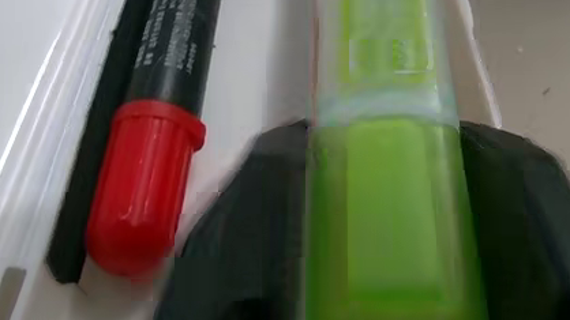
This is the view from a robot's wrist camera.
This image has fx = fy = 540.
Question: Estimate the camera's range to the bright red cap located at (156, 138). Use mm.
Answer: 104 mm

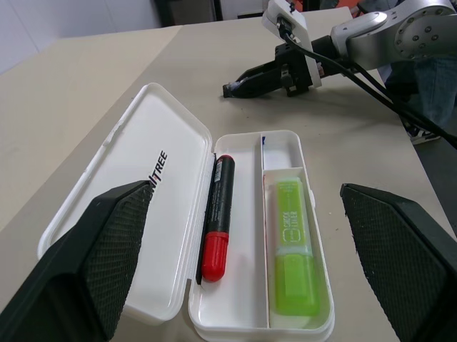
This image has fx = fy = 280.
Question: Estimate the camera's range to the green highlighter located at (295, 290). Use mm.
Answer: 166 mm

